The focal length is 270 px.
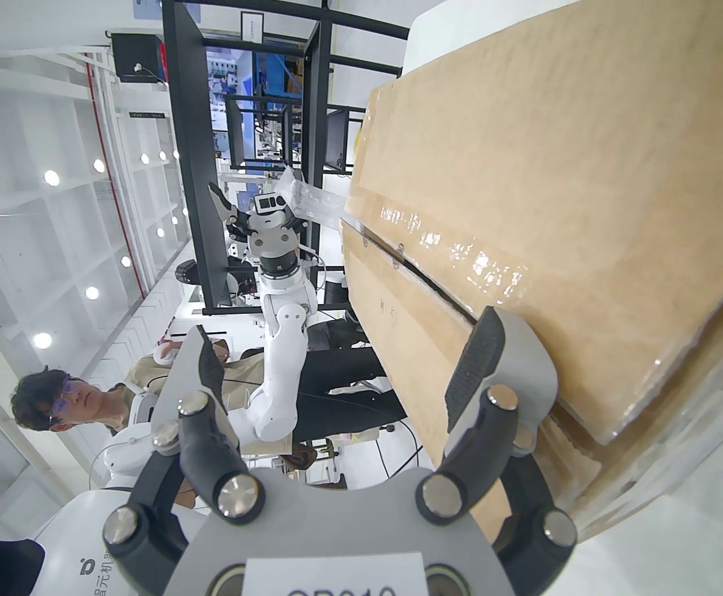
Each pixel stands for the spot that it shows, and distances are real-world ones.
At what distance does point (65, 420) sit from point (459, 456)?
1.306m

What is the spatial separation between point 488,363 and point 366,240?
197 mm

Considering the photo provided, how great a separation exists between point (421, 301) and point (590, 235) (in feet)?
0.329

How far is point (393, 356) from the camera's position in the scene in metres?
0.228

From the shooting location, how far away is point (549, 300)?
8.5 cm

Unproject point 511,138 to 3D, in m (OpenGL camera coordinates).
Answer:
(0.059, 0.061, -0.100)

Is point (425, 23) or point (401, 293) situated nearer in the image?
point (401, 293)

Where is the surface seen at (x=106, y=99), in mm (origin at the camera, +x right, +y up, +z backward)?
(-3611, 2898, -3580)

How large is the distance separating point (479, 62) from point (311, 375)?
0.957 meters

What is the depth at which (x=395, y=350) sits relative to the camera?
22.1 cm

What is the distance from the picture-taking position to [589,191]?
0.073 m

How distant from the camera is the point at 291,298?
1.603 ft

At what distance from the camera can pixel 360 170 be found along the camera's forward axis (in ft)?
0.925

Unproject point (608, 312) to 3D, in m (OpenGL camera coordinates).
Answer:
(0.066, -0.004, -0.069)

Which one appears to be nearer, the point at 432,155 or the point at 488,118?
the point at 488,118

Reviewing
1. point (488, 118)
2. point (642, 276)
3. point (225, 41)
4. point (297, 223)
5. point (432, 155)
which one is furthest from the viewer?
point (225, 41)

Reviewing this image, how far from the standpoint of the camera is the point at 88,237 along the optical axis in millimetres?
3803

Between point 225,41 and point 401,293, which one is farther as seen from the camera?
point 225,41

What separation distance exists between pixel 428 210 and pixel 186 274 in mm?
1767

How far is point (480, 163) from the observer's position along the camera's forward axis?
0.116 meters

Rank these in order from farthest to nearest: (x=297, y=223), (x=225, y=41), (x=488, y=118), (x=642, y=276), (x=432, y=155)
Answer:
(x=225, y=41), (x=297, y=223), (x=432, y=155), (x=488, y=118), (x=642, y=276)

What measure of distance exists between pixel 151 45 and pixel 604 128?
454.6cm

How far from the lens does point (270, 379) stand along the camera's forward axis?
0.556 m
